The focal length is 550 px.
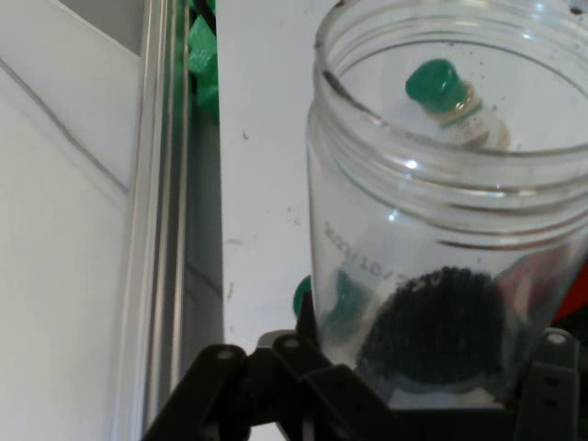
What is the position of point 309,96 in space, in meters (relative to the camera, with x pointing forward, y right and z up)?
(0.580, 0.015, 0.129)

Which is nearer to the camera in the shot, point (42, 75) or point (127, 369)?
point (127, 369)

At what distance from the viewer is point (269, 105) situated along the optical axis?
61.7cm

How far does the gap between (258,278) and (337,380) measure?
419mm

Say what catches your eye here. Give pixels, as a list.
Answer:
- jar (442, 230)
- dark grains (442, 330)

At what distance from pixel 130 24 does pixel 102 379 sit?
0.580 m

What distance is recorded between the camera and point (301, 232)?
1.693ft

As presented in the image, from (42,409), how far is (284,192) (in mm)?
329

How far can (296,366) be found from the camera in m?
0.124

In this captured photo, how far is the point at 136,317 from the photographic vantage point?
0.636 meters

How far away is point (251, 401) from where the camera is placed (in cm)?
13.1

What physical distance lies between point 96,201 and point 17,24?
10.02 inches

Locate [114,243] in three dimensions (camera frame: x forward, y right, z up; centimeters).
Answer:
(71.2, -22.9, -2.9)

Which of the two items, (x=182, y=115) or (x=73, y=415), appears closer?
(x=73, y=415)

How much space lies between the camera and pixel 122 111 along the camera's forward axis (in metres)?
0.815

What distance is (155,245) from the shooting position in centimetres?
67.6

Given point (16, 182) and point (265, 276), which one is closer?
point (265, 276)

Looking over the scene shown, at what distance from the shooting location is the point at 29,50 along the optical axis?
0.727 m
